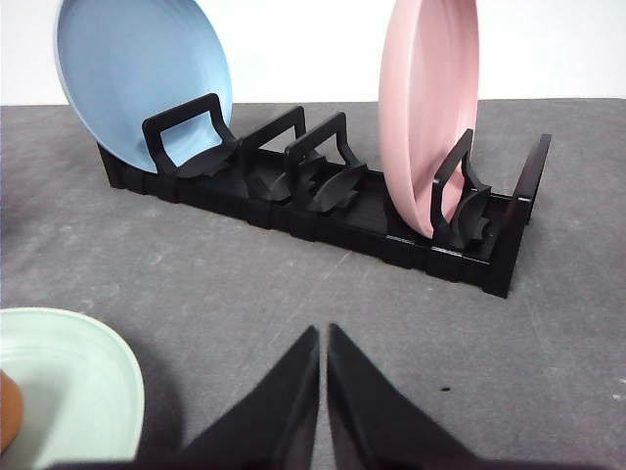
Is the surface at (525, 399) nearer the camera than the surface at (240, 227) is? yes
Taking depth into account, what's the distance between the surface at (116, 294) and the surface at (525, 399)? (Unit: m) roughly 0.28 metres
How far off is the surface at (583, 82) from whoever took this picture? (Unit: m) roughly 0.66 metres
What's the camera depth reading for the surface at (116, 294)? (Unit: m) roughly 0.32 metres
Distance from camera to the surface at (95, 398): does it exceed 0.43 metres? no
